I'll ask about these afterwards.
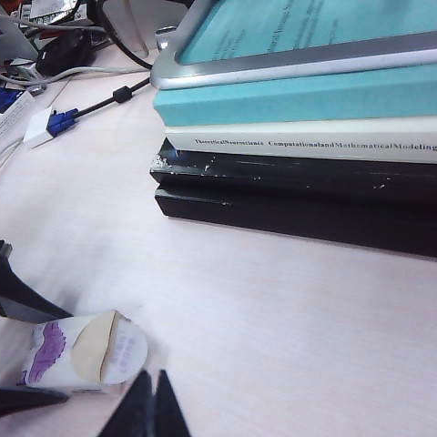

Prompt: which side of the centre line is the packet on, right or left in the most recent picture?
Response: left

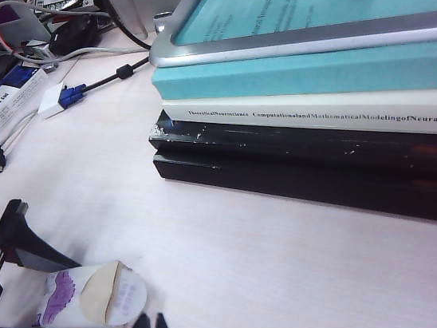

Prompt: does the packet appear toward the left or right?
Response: left

